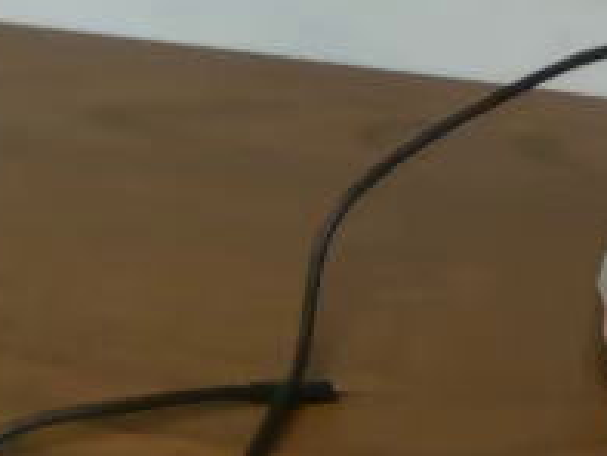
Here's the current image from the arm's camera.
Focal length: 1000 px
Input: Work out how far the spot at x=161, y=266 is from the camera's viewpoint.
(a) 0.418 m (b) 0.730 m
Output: a
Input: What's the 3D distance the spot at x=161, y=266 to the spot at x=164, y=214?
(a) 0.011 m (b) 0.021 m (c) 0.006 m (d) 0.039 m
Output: d
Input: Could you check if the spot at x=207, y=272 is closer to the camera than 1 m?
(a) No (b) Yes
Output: b
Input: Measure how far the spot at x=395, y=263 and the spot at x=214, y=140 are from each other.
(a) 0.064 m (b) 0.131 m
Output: b
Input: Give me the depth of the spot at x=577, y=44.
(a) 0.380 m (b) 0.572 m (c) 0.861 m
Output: b
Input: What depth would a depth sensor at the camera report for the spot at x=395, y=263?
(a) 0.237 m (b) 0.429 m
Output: b
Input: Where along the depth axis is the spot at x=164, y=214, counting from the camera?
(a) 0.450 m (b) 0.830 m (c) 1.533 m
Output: a
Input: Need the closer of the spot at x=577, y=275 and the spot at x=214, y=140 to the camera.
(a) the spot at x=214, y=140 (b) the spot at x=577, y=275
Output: b
